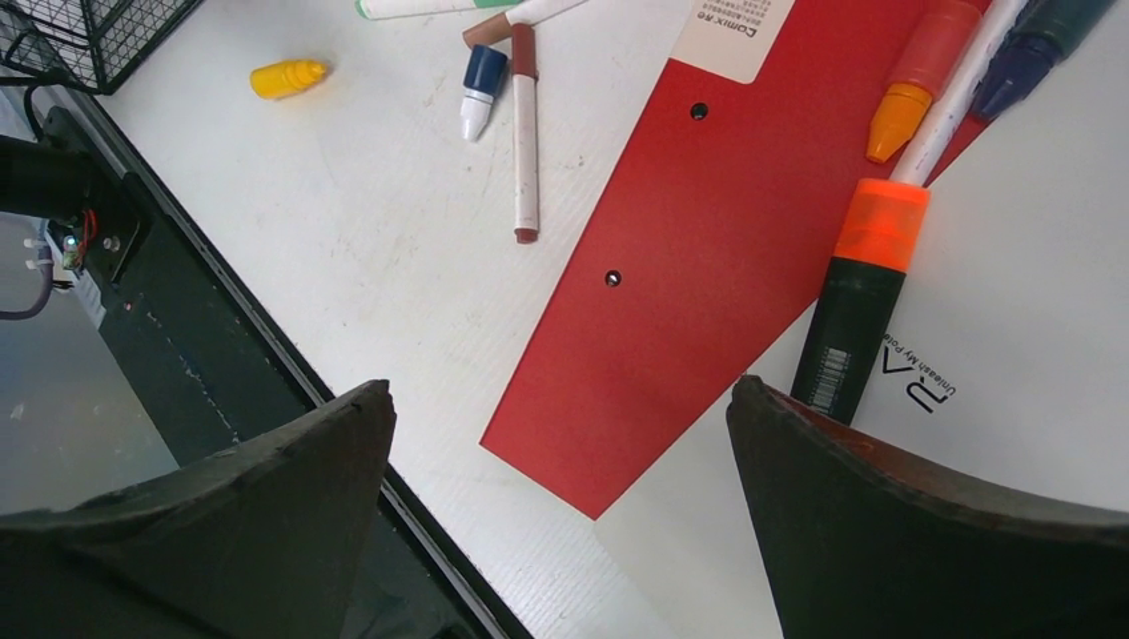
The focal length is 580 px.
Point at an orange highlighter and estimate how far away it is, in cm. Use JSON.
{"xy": [939, 40], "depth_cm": 21.2}
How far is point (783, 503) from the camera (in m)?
0.11
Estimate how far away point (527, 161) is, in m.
0.31
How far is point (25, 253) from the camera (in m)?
0.56
